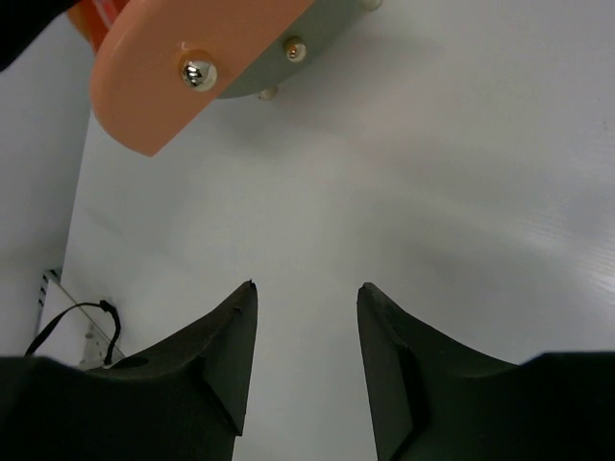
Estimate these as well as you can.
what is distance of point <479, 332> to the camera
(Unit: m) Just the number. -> 0.323
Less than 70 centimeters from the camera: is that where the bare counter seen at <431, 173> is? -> Yep
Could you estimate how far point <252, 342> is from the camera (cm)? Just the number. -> 13.7
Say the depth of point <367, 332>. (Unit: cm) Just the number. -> 12.7
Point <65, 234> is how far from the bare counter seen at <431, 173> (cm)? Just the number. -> 83.8
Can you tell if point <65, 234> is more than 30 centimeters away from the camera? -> Yep
